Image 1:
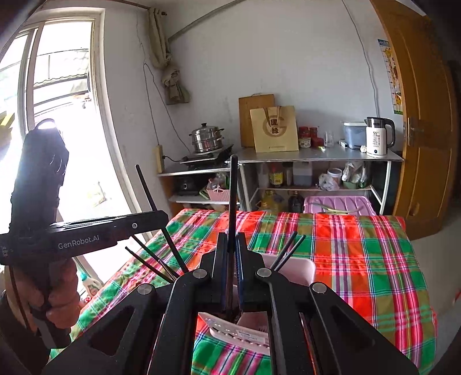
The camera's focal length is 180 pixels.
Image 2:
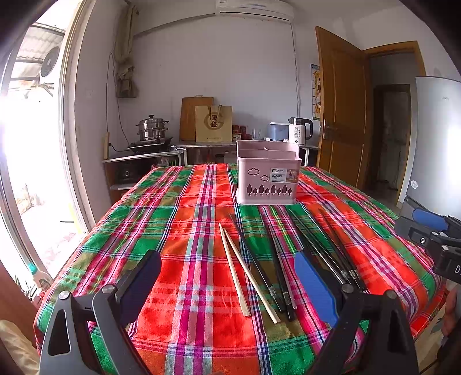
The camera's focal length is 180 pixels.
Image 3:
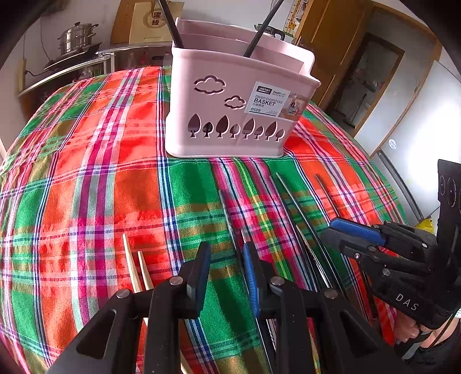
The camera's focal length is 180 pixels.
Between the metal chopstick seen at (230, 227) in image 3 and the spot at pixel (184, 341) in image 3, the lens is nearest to the spot at pixel (184, 341) in image 3.
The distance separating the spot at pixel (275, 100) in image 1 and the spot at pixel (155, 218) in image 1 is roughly 56.6in.
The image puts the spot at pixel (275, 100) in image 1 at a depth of 50.1in.
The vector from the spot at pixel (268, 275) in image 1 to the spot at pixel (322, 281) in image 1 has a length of 11.9in.
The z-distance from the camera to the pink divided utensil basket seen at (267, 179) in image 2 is 15.3in.
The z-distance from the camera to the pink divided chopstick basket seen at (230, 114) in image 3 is 6.0in.
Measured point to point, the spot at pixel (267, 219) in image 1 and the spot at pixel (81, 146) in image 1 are 61.9in apart.
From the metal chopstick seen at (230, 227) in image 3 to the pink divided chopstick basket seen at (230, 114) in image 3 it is 4.1in.
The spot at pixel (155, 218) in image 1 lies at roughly 6.2in from the camera.
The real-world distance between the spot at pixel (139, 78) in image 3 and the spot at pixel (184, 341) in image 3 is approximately 17.5in.
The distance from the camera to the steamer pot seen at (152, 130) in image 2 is 51.5in.
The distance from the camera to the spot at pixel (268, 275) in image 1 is 2.9in.
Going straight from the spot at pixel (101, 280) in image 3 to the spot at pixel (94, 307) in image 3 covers 0.9in.
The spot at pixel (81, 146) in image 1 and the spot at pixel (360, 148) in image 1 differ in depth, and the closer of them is the spot at pixel (360, 148) in image 1.
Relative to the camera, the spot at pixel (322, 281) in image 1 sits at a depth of 11.3in.
